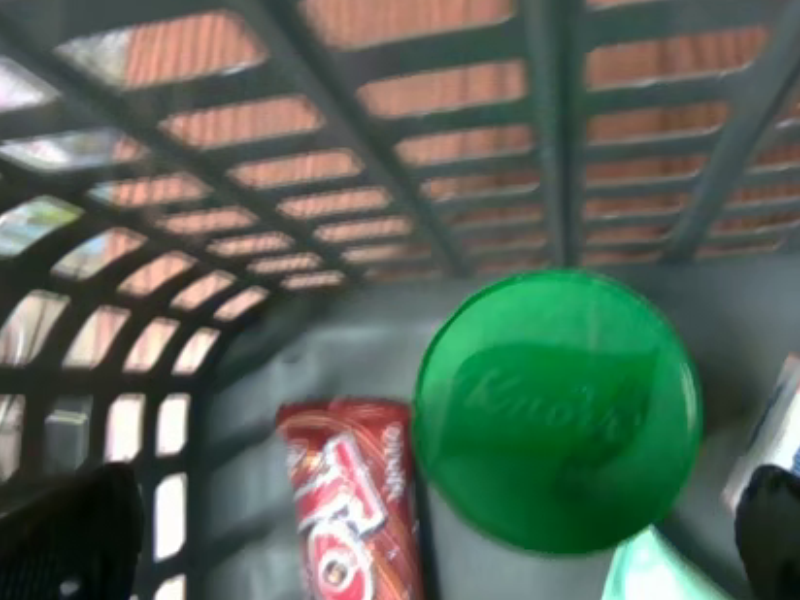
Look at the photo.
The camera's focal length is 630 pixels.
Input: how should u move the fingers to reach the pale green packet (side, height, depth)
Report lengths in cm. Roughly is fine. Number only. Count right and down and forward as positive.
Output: 7, 10, 6
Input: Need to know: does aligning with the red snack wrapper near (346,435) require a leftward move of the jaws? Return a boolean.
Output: True
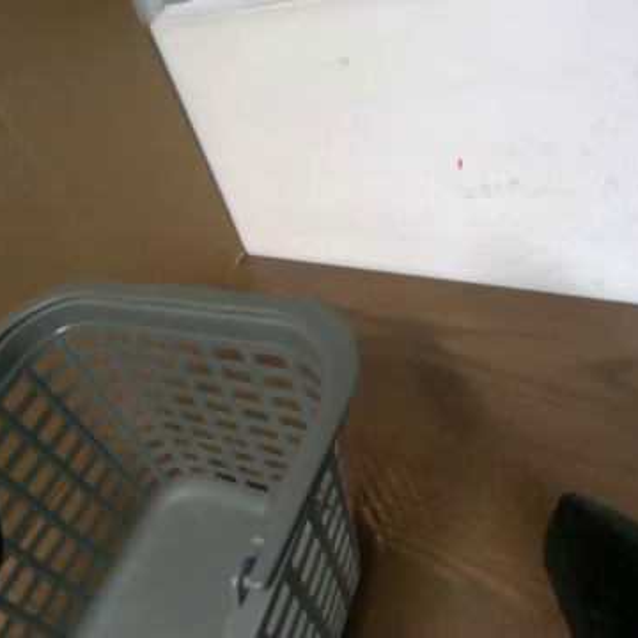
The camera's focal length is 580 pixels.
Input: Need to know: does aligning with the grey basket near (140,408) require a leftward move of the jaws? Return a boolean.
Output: True
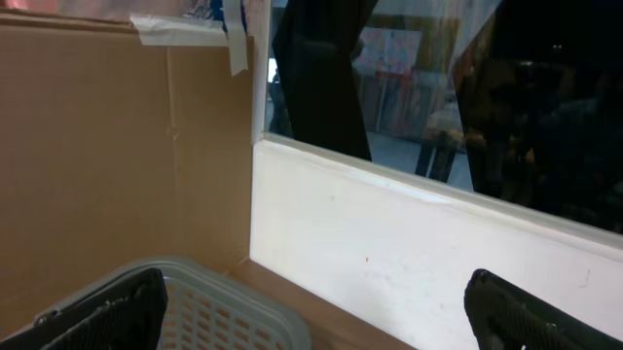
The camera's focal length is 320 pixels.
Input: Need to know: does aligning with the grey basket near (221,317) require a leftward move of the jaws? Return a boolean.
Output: True
